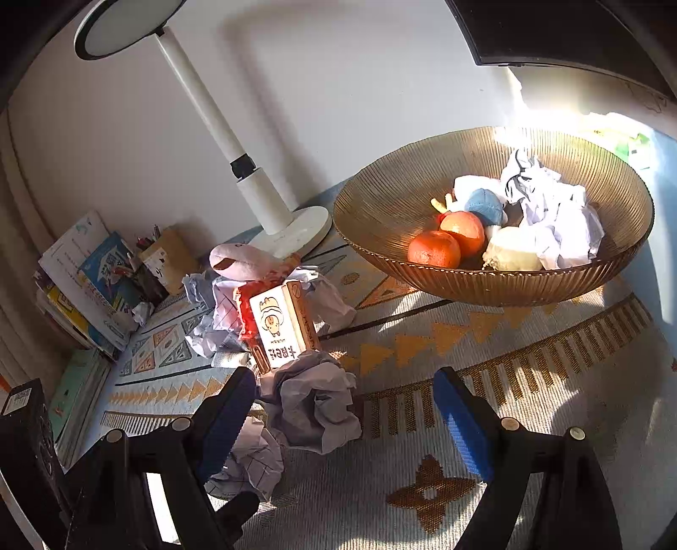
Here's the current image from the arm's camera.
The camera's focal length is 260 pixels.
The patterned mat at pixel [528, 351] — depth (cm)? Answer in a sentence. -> Seen from the camera, the patterned mat at pixel [528, 351] lies at a depth of 12.5 centimetres.
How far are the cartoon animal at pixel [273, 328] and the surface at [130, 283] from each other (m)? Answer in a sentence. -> A straight line from the cartoon animal at pixel [273, 328] to the surface at [130, 283] would be 0.547 metres long.
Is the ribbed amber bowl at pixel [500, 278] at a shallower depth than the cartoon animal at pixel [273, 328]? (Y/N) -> Y
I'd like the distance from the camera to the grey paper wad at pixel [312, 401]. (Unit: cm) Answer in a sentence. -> The camera is separated from the grey paper wad at pixel [312, 401] by 12.3 centimetres.
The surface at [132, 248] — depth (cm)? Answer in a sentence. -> Along the camera's viewing axis, the surface at [132, 248] is 42.7 centimetres out.
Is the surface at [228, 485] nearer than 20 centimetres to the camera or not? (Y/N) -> Y
